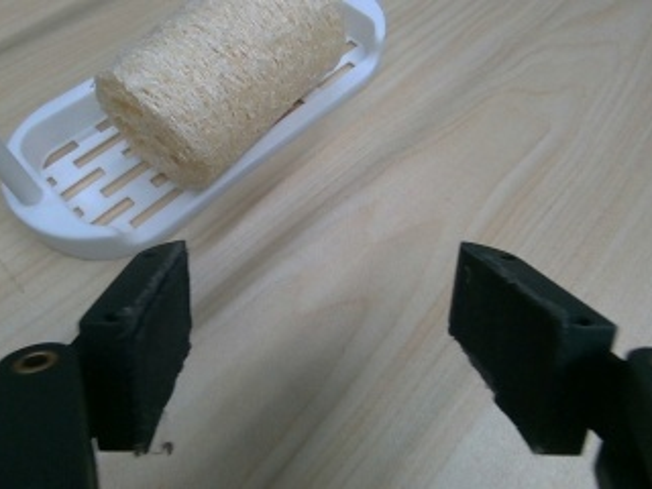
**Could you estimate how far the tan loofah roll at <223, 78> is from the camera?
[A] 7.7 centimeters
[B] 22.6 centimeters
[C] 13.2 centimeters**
[C]

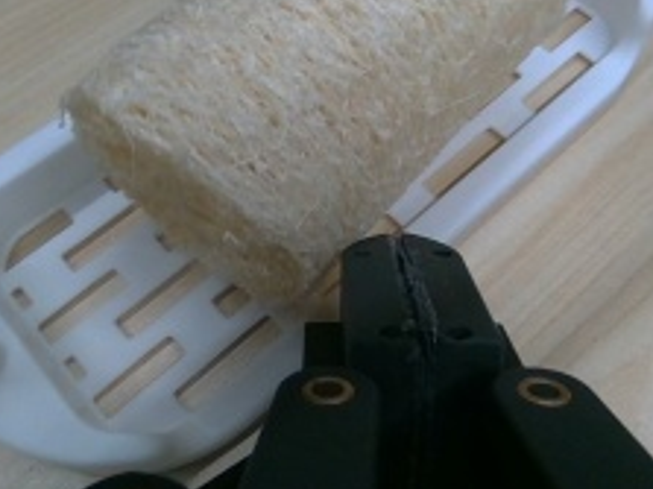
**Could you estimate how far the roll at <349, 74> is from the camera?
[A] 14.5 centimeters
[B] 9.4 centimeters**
[B]

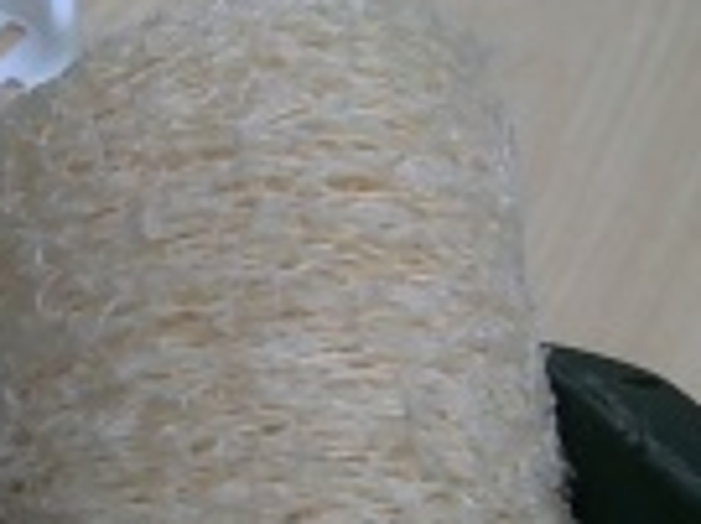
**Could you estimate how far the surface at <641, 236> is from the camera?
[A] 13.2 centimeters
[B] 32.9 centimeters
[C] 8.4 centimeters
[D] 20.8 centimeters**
[D]

